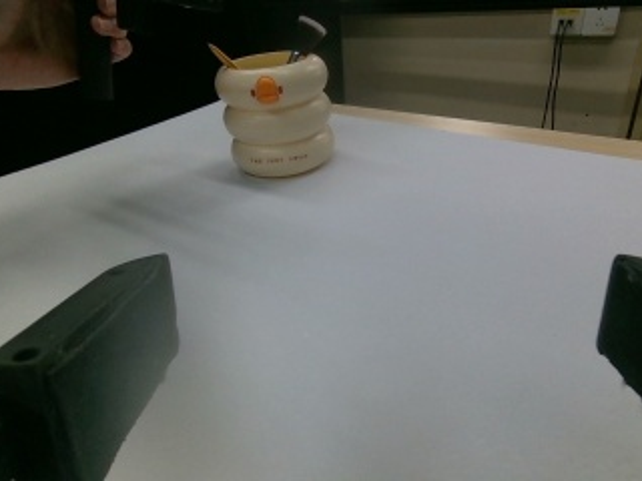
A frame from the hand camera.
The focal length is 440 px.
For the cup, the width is 9.7 cm.
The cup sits 37.5 cm from the camera.
